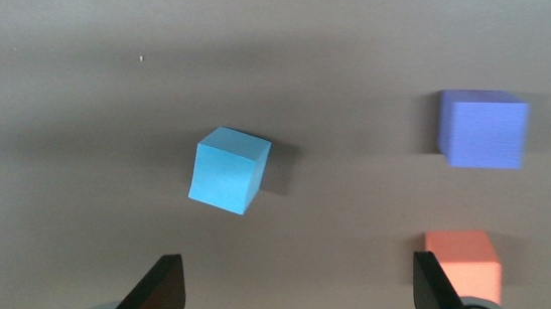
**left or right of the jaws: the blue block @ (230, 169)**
left

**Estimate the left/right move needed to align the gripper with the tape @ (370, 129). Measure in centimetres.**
No tape in view, so I can't say.

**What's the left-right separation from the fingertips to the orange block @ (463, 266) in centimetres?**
right 15 centimetres

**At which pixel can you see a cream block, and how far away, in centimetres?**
I can't see the cream block here.

